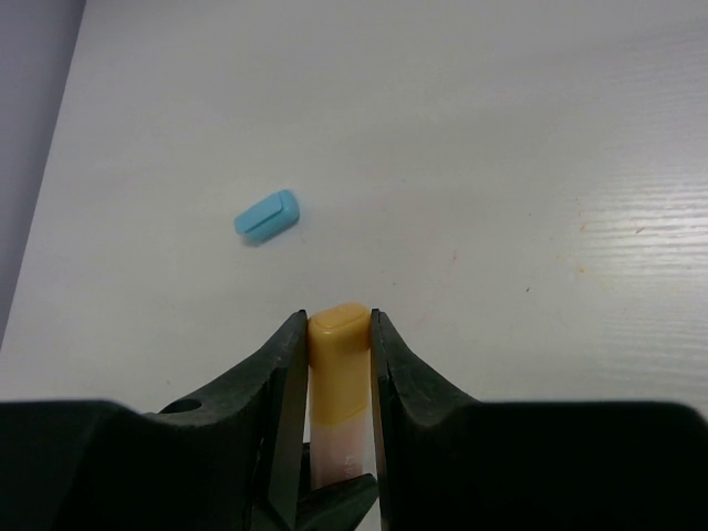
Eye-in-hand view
The distance separating the surface at (52, 439) and the surface at (610, 66) is roughly 11 in.
The surface at (413, 30) lies at a distance from the surface at (11, 325) of about 19 in.
Between the surface at (73, 87) and the surface at (501, 42), the lens is nearest to the surface at (501, 42).
Measured from the camera, the surface at (610, 66) is 9 in away.
The surface at (393, 176) has a depth from the camera of 11 in.
The surface at (413, 30) sits 11 in from the camera.
From the camera's viewpoint, the farther of the surface at (11, 325) and the surface at (52, 439) is the surface at (11, 325).
distance from the surface at (501, 42) to the surface at (393, 176) is roughly 4 in
